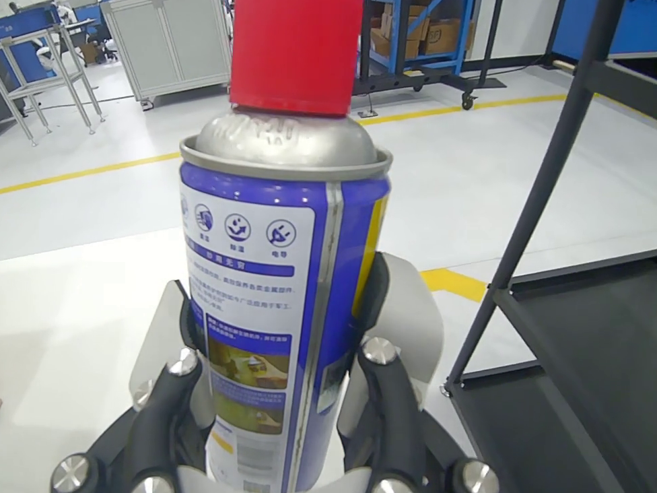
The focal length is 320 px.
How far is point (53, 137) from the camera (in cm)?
280.8
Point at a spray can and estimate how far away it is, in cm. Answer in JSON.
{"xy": [284, 184], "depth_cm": 7.5}
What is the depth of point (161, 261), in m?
0.373
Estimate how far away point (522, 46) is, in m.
2.438
